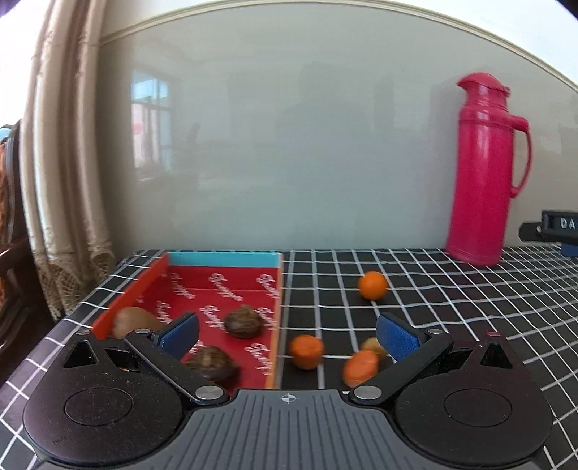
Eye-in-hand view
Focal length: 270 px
Query: need width of the round tangerine at (372,284)
Round it. Use a full sentence.
Result: The width across the round tangerine at (372,284) works out to 4 cm.
